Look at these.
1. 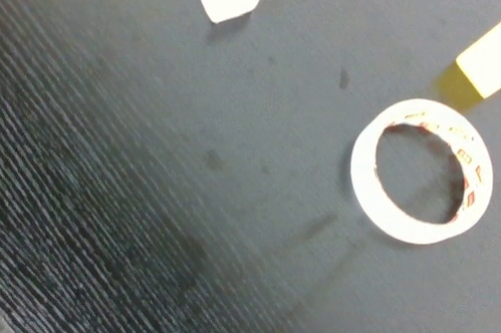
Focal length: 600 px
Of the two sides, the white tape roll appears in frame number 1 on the right.
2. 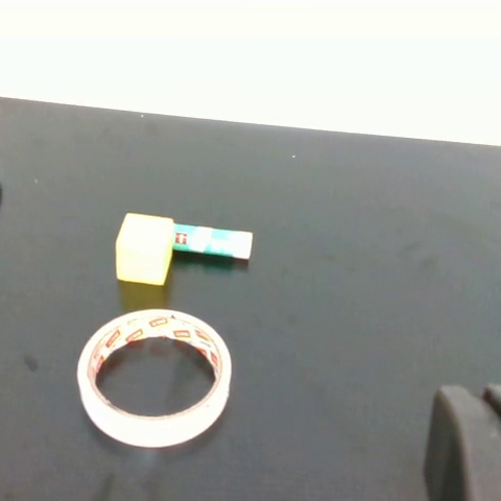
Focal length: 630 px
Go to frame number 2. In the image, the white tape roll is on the left.
